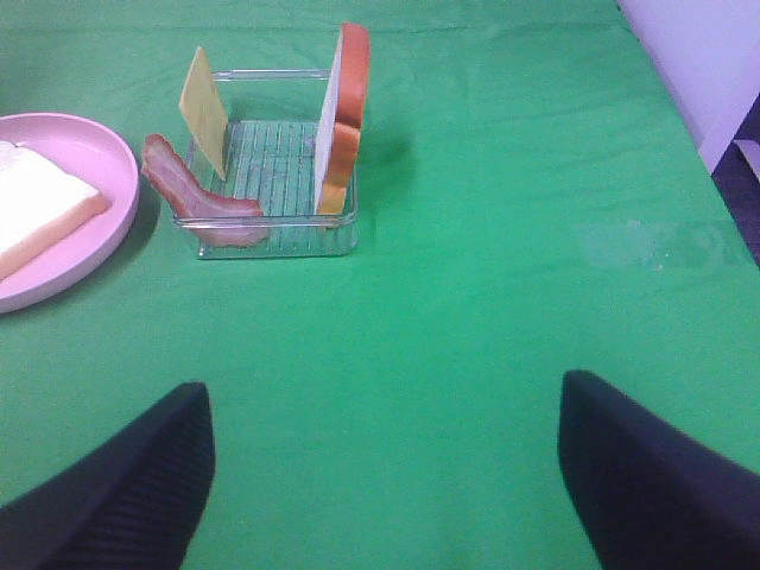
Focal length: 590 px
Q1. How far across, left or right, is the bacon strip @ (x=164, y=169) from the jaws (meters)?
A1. left by 0.145

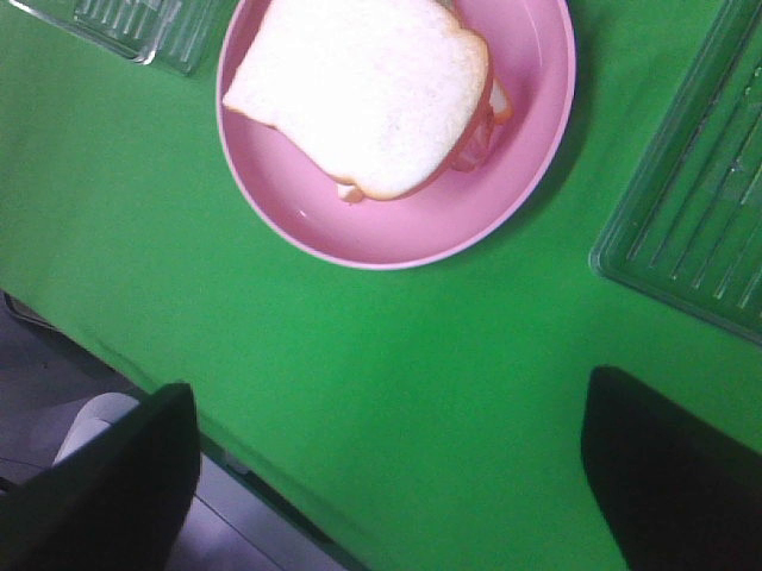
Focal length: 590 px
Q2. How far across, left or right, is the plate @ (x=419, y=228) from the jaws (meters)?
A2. right by 0.027

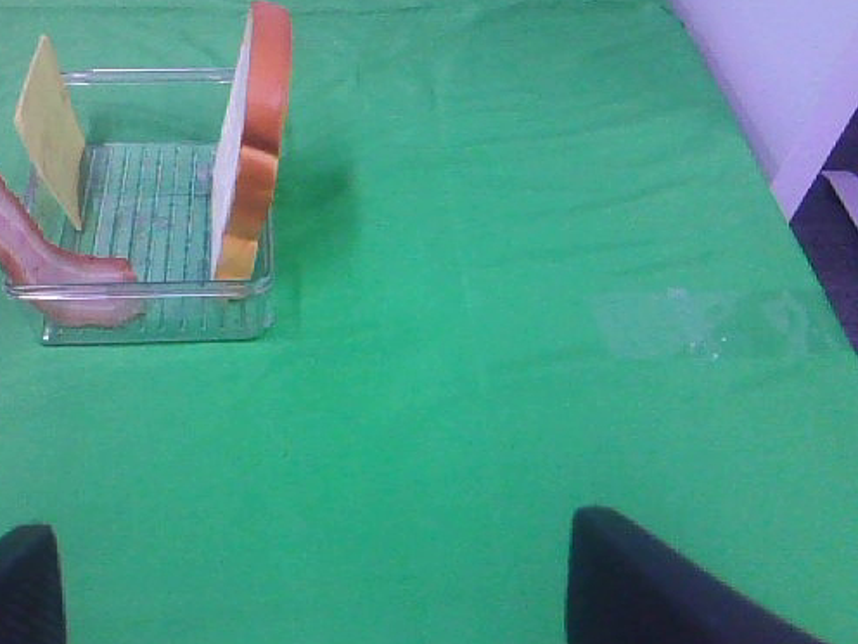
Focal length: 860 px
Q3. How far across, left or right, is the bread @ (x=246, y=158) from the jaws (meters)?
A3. left by 0.022

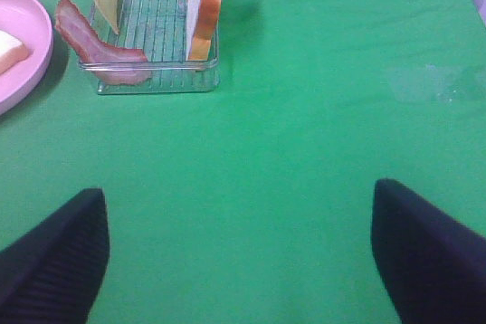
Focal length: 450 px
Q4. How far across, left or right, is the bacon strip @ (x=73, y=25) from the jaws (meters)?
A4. left by 0.143

